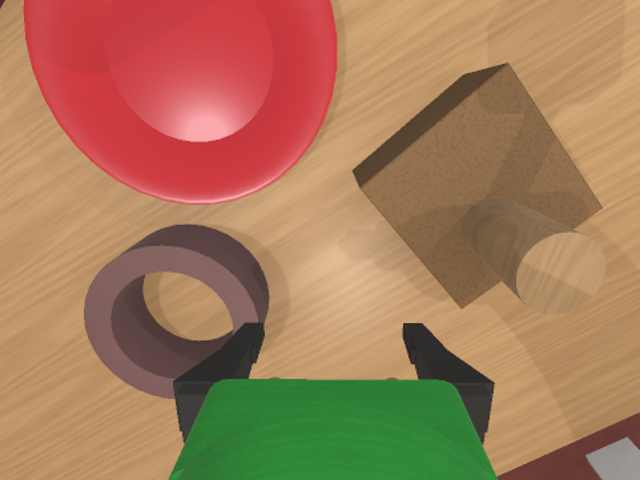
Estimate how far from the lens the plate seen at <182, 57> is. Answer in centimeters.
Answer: about 25.5 centimeters
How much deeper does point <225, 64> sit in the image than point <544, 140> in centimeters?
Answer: about 5.3 centimeters
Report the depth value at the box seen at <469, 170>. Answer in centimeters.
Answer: about 20.8 centimeters
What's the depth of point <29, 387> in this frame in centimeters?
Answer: about 33.2 centimeters
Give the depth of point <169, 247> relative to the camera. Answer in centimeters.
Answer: about 24.5 centimeters
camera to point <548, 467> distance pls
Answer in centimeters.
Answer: about 148.7 centimeters
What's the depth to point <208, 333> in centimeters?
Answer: about 31.5 centimeters
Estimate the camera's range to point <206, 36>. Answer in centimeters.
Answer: about 25.2 centimeters
